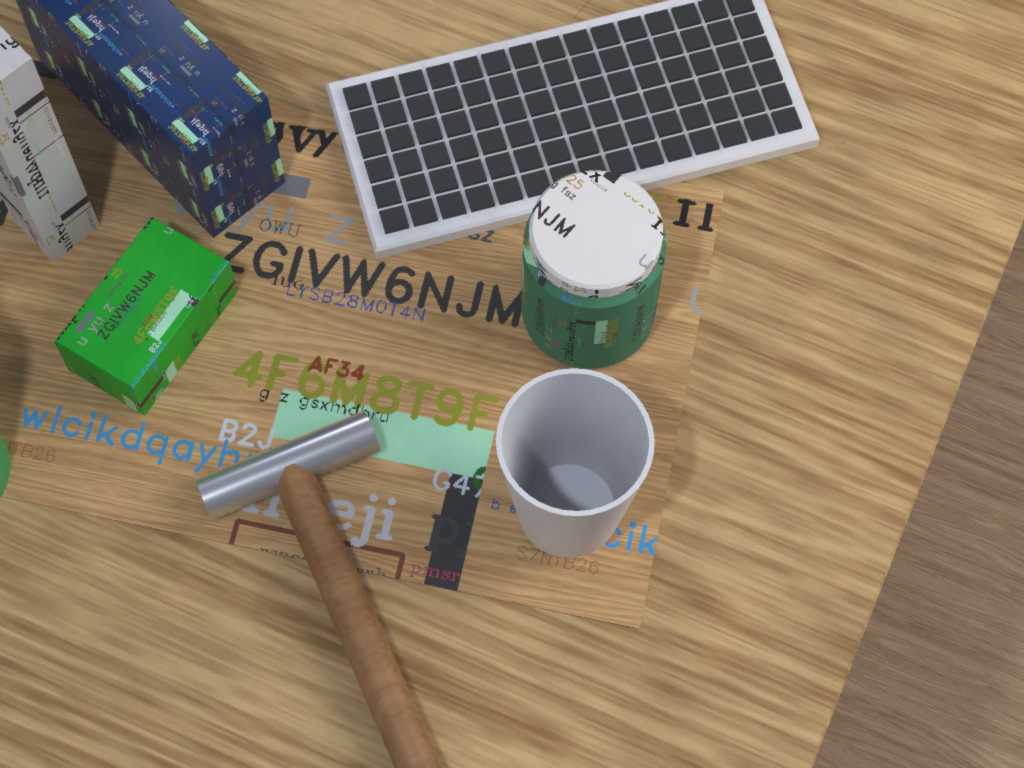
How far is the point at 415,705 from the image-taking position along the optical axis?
114.2 cm

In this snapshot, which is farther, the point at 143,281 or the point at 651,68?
the point at 651,68

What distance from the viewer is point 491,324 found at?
4.057 ft

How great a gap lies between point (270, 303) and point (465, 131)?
0.17 m

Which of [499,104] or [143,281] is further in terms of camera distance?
[499,104]

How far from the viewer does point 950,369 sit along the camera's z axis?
48.33 inches

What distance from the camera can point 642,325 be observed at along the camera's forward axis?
1191 millimetres

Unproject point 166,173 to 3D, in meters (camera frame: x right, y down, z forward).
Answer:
(-0.220, -0.134, 1.240)

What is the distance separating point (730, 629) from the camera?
1161 mm

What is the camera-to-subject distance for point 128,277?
119.9cm

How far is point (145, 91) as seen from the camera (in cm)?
117.8

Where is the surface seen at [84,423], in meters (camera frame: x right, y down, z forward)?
(-0.265, 0.024, 1.209)

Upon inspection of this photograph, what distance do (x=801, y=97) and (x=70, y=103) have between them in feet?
1.59

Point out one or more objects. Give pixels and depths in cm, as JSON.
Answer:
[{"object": "keyboard", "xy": [566, 116], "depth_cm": 127.7}, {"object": "hammer", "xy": [331, 565], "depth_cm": 114.7}]

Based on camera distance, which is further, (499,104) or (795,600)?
(499,104)

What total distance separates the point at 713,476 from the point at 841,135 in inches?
10.20

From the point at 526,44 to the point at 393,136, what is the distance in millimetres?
112

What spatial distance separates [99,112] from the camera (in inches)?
50.16
